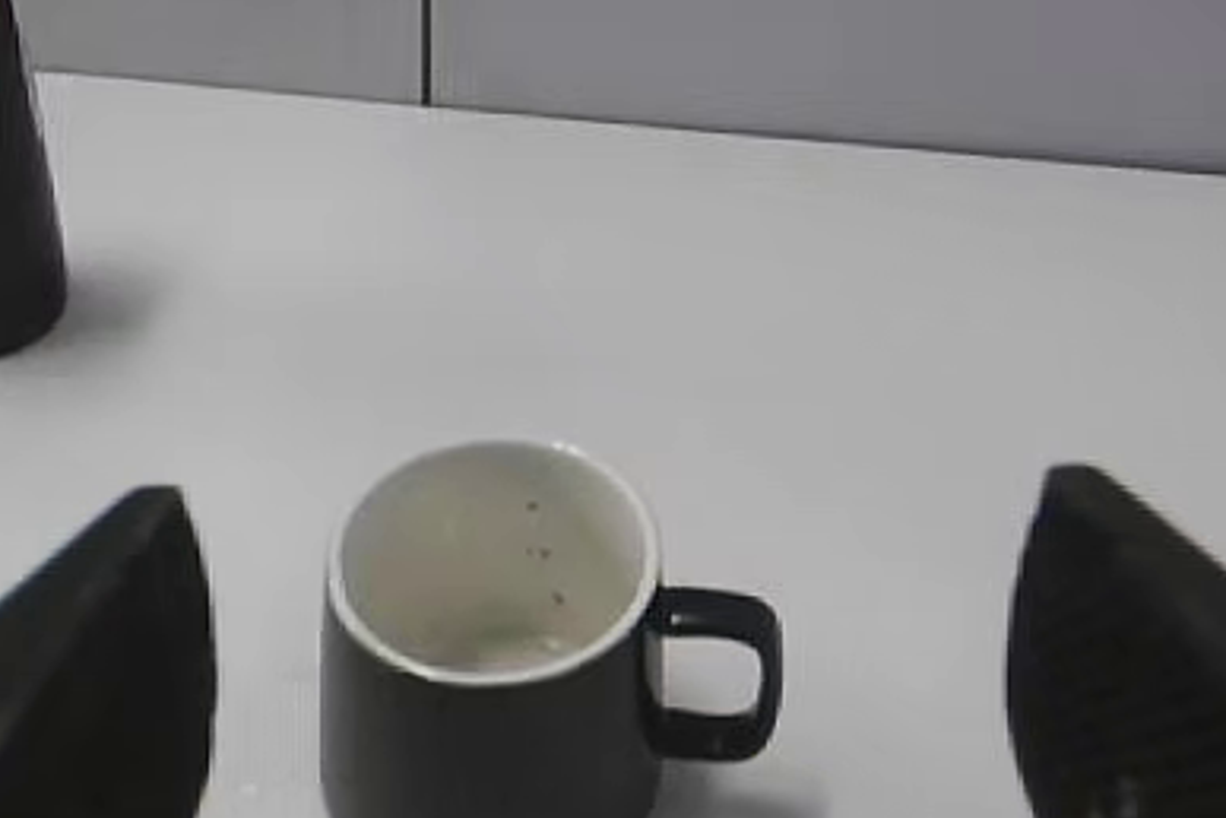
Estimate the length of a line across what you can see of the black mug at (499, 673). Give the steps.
True size: about 10.5 cm
Edge pixels: (331, 810), (658, 544)
Apparent size = sqrt((658 - 331)^2 + (810 - 544)^2) = 422 px
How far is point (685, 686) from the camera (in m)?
0.445
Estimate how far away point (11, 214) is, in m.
0.504
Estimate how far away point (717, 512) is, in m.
0.499
